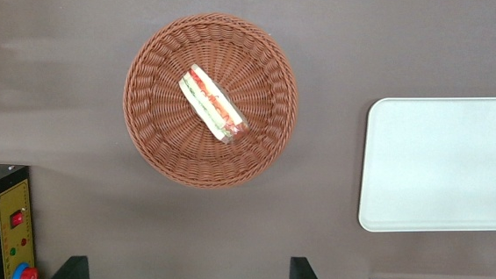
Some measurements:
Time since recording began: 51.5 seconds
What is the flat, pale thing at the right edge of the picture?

A rectangular tray

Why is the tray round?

It isn't round; it's rectangular.

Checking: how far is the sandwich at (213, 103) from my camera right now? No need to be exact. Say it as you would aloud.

Twenty-one inches.

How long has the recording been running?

The recording has been running for 51.5 seconds.

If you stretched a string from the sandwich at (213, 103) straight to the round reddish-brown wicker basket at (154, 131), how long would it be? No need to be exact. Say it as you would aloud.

Six inches.

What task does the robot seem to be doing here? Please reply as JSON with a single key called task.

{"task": "moving a sandwich between a basket and a tray"}

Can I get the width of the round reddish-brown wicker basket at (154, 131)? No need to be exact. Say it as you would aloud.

Eleven inches.

